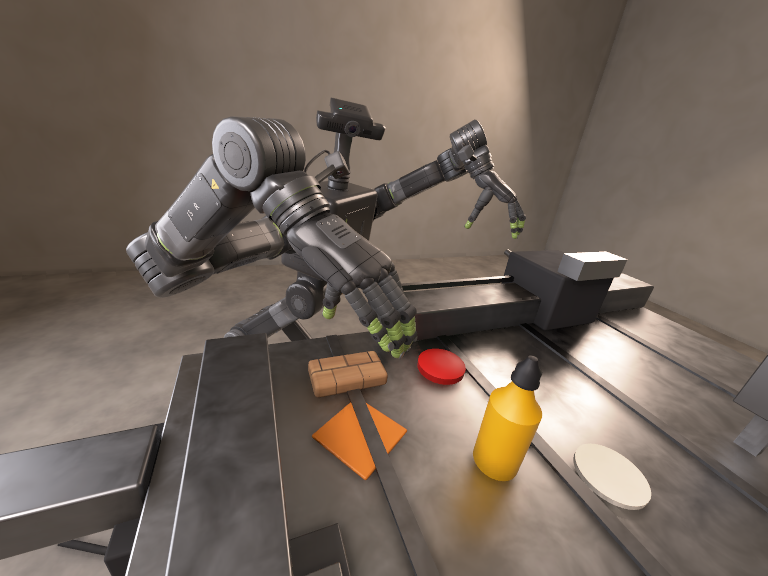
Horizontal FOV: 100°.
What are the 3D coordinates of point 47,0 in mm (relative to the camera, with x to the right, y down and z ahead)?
(-2178, -1861, 2071)

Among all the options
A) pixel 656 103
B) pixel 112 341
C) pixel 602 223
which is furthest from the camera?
pixel 602 223

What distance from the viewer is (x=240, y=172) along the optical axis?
1.032 feet

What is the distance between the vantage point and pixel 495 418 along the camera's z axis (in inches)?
17.16

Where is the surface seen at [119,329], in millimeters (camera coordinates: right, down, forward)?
(-1766, 277, 2136)

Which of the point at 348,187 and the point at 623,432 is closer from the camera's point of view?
the point at 623,432

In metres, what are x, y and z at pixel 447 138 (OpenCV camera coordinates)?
(0.686, -1.615, 3.457)

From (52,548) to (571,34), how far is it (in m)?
5.332

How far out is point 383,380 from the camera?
1.993 ft

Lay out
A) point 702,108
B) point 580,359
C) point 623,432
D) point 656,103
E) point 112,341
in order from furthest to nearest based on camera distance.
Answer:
point 656,103 → point 702,108 → point 112,341 → point 580,359 → point 623,432

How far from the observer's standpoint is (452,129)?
3.433m

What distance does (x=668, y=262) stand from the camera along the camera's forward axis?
333.9 cm

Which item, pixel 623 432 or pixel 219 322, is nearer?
pixel 623 432

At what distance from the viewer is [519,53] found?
10.948 ft

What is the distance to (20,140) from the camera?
2301 mm

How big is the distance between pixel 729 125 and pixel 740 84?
32.4 centimetres

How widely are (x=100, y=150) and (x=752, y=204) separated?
538.5cm

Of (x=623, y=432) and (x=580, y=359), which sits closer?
(x=623, y=432)

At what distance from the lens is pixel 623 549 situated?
0.398 meters

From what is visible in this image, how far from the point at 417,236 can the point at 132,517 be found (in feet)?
11.947

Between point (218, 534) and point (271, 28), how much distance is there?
10.763ft

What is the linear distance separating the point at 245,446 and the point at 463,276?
3423 millimetres

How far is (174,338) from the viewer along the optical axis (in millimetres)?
2110
